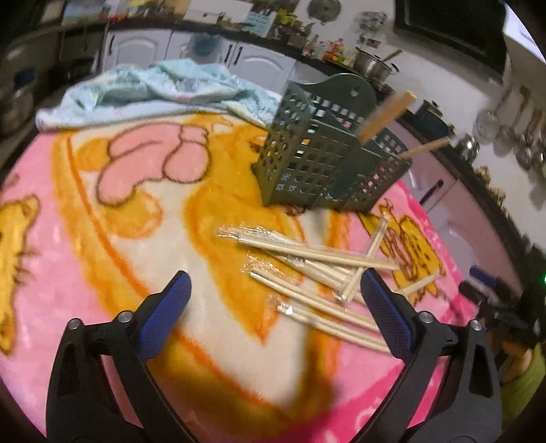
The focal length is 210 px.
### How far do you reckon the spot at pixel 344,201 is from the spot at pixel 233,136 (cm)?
18.9

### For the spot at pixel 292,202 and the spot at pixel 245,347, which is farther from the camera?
spot at pixel 292,202

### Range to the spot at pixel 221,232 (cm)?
18.2

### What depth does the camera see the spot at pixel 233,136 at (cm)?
30.1

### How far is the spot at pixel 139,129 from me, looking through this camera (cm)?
23.3

